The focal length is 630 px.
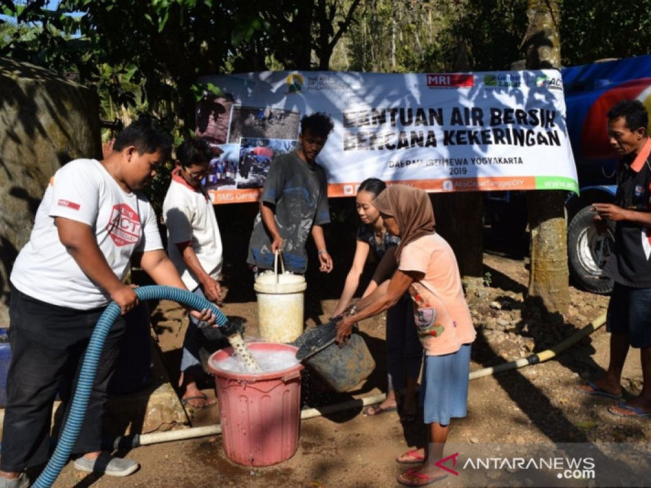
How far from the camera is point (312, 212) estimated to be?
16.9 ft

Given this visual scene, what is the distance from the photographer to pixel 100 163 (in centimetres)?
330

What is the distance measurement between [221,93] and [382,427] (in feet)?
10.5

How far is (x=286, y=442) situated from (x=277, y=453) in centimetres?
8

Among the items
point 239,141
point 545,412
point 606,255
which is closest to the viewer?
point 545,412

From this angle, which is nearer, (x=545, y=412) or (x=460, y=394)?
(x=460, y=394)

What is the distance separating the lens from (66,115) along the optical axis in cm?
470

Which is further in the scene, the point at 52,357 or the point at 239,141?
the point at 239,141

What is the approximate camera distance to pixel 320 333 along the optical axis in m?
3.72

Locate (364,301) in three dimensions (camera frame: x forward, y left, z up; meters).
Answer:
(3.64, -0.23, -0.33)

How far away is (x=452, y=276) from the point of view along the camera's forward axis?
324cm

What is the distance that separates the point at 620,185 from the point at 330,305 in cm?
336

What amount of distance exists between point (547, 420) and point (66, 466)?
10.1 ft

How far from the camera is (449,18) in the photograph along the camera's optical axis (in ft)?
64.7

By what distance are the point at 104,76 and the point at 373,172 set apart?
3822mm

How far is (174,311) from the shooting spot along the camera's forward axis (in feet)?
22.0

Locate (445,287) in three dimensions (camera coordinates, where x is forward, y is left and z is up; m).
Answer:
(3.22, -0.62, -0.22)

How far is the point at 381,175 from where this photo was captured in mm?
5972

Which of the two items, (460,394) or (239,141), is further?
(239,141)

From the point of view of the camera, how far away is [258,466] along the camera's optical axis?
12.0 feet

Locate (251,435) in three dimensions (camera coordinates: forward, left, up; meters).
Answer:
(3.55, 0.42, -1.09)

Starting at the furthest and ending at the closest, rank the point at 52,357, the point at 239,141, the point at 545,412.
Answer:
the point at 239,141 → the point at 545,412 → the point at 52,357

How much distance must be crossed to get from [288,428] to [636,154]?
281 centimetres
